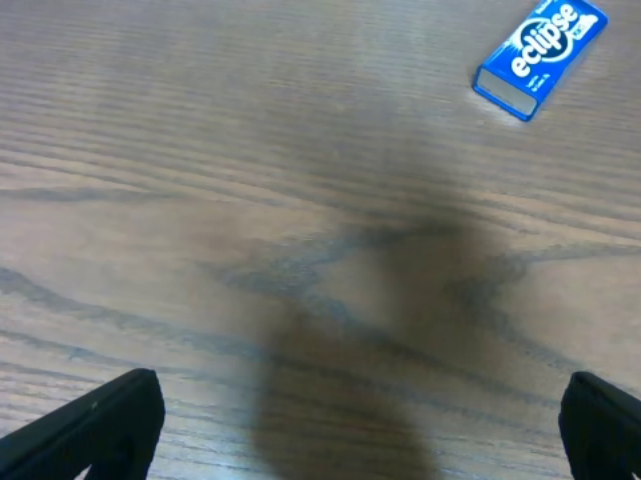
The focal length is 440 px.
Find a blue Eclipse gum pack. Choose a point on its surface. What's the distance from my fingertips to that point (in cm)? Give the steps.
Where the fingertips would meet: pixel (354, 394), depth ≈ 9.5 cm
Blue Eclipse gum pack: pixel (517, 78), depth ≈ 22.6 cm
Ahead = object depth - fingertip depth = 22.6 - 9.5 = 13.1 cm
Right of the fingertips ≈ 8.4 cm
Down from the fingertips ≈ -12.0 cm
Straight-line distance = √(ahead² + right² + down²) = √(13.1² + 8.4² + (-12.0)²) = 19.7 cm
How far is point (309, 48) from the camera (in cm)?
26.1
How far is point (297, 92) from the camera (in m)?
0.249
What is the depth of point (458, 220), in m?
0.219
